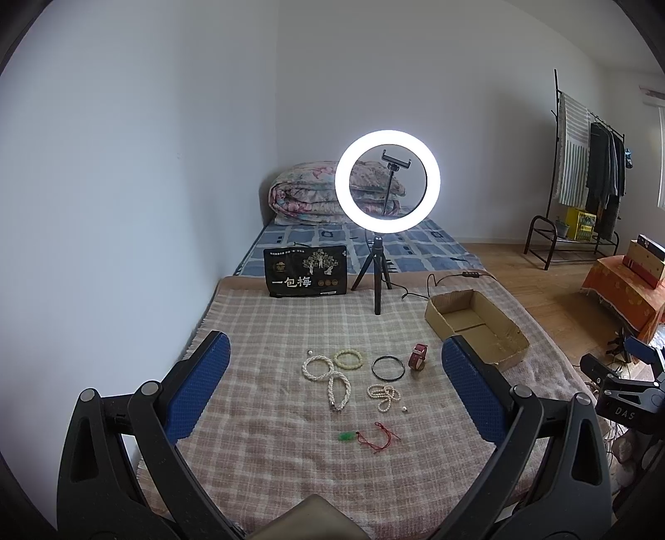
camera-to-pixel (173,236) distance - 52.0 cm
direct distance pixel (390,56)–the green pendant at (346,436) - 206.0 cm
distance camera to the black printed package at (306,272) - 73.2 cm
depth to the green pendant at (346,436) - 36.5 cm
